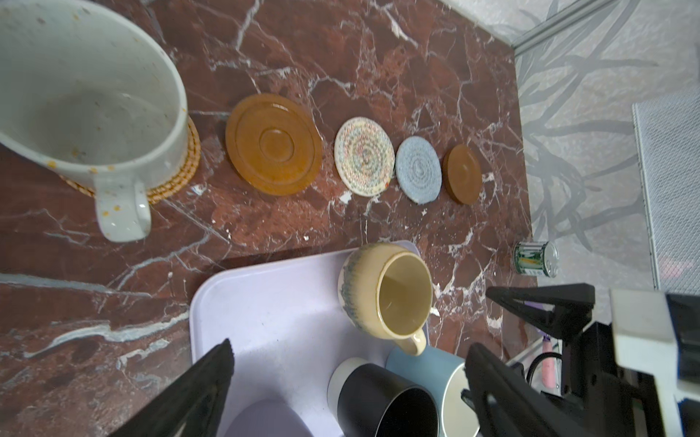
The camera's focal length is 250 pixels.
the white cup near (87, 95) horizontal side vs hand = left
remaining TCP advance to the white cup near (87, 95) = 15 cm
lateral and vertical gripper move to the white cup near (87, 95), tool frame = left 20 cm, up 8 cm
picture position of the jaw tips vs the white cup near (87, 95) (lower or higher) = lower
